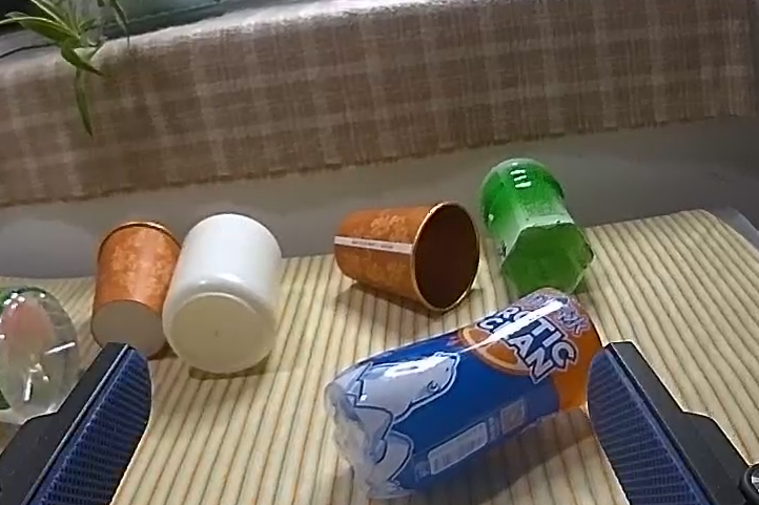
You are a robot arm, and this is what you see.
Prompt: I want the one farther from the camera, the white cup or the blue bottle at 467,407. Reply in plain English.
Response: I think the white cup.

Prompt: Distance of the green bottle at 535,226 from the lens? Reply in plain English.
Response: That's 40.7 centimeters.

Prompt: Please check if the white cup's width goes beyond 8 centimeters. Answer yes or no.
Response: No

